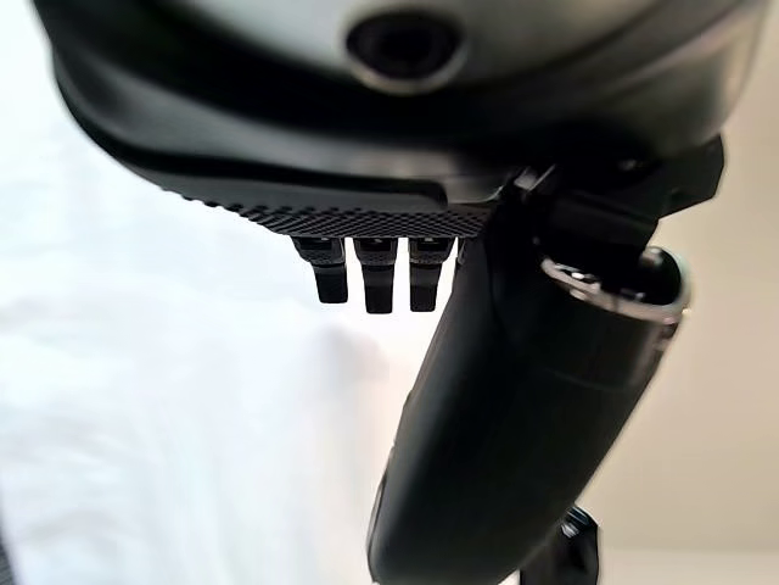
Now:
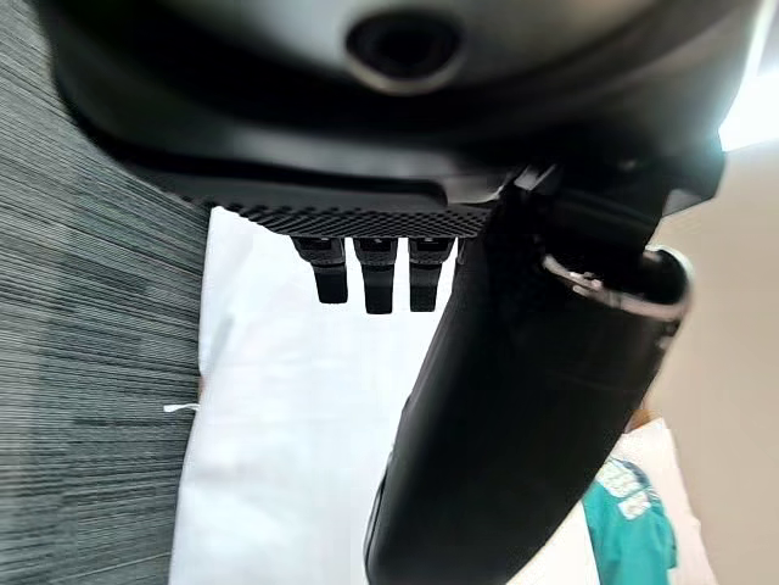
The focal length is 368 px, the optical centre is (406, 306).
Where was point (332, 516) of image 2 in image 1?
[174, 334]
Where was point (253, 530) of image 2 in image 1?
[94, 367]
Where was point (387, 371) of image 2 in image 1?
hidden
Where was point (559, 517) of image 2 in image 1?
on the gripper
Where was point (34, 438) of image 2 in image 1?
out of view
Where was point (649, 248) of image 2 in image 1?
on the gripper
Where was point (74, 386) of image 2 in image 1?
out of view
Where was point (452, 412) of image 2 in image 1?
on the gripper
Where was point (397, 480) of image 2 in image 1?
on the gripper
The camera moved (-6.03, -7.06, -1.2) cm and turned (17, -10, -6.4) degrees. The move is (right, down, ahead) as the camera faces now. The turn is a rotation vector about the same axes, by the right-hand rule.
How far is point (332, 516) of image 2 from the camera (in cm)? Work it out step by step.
In image 1: (174, 334)
Lens distortion: small
Without the rotation = (174, 334) rotated by (-17, 10, 6.4) degrees = (238, 419)
Shift in y = 419 - 516 = -97 px
Pixels from centre = 419 - 306 = 113 px
Depth = (focal length · move down - pixels from centre · move ahead) / shift = (368 · (-7.06) - 113 · (-1.2)) / (-97) = (-2598.08 - (-135.6)) / (-97) = -2462.48 / (-97) = 25.4 cm
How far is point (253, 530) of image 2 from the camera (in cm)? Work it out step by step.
In image 1: (94, 367)
Lens distortion: small
Without the rotation = (94, 367) rotated by (-17, 10, 6.4) degrees = (162, 441)
Shift in x = 162 - 253 = -91 px
Pixels from centre = 162 - 406 = -244 px
Depth = (focal length · move right - pixels from centre · move ahead) / shift = (368 · (-6.03) - (-244) · (-1.2)) / (-91) = (-2219.04 - 292.8) / (-91) = -2511.84 / (-91) = 27.6 cm
